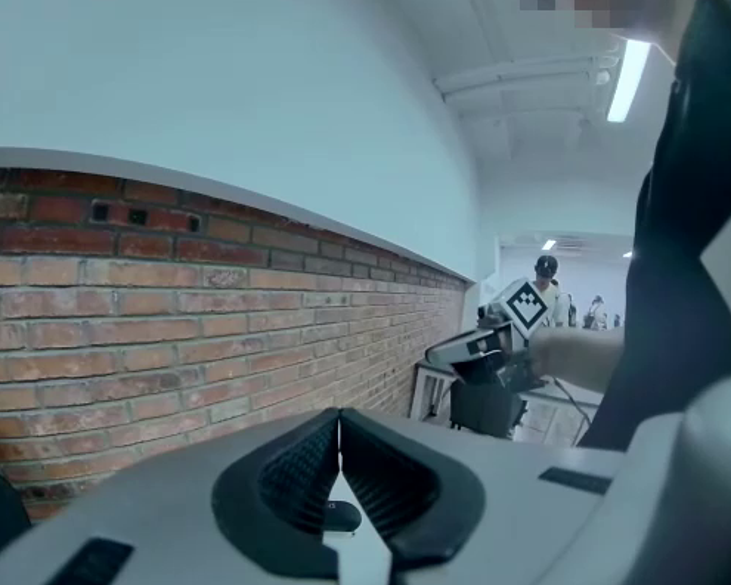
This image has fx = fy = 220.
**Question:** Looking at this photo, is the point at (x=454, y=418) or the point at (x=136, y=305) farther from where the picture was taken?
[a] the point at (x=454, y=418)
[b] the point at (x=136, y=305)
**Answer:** a

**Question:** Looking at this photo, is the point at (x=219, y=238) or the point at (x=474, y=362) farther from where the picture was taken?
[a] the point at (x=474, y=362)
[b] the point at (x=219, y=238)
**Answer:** b

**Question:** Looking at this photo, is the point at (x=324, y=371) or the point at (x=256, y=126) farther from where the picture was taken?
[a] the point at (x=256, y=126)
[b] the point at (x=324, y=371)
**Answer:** b

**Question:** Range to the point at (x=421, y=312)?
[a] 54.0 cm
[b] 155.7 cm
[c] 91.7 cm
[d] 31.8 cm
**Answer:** b

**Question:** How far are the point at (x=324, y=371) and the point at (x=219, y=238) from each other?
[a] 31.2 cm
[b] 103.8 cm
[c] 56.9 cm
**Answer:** c

